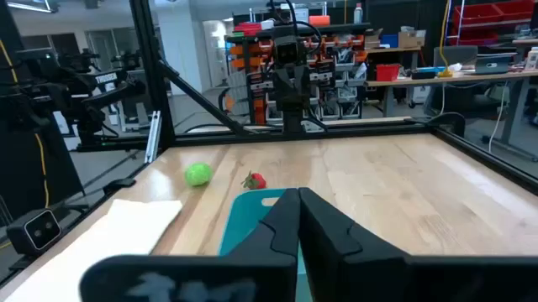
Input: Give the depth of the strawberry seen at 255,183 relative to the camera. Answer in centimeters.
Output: 49.7
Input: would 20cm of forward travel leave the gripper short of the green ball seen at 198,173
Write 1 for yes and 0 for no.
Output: 1
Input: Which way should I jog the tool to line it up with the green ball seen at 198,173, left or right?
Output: left
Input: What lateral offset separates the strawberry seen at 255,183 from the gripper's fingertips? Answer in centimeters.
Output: left by 3.8
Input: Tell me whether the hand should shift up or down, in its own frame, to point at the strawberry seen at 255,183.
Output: down
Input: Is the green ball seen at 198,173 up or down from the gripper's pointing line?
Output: down
